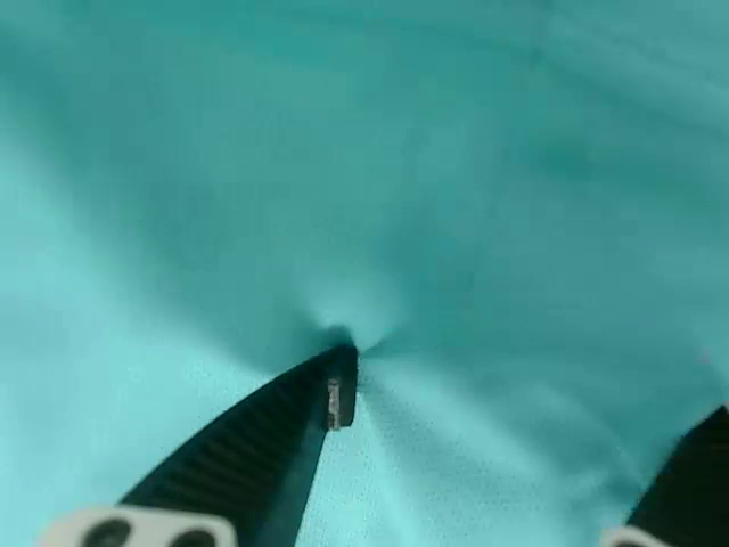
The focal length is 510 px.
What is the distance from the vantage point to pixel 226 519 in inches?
3.03

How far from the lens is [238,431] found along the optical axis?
0.096 metres

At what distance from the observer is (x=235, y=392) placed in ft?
0.415
